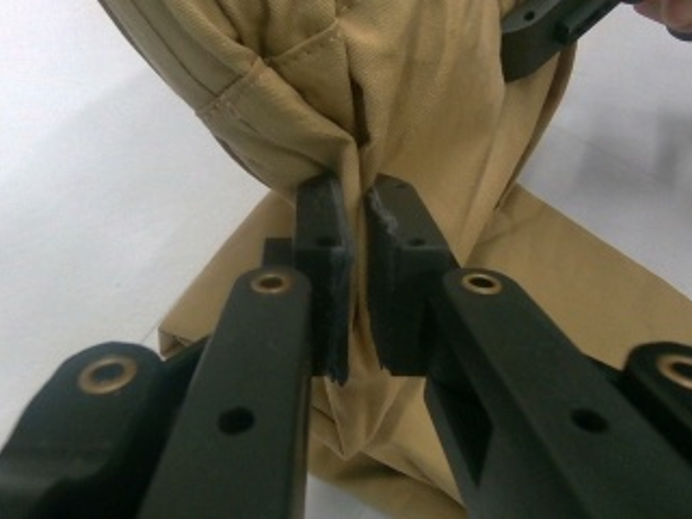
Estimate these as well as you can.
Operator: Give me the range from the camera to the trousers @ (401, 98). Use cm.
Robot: Estimated at 10.7 centimetres.
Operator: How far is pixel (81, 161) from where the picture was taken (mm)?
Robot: It's roughly 198 millimetres from the lens.
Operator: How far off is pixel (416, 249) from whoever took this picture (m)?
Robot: Maybe 0.080 metres.
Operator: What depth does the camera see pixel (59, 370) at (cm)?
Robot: Approximately 5.9 centimetres.
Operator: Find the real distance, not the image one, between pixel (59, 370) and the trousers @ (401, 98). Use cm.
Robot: roughly 8.7 centimetres
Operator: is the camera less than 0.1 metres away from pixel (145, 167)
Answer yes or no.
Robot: no
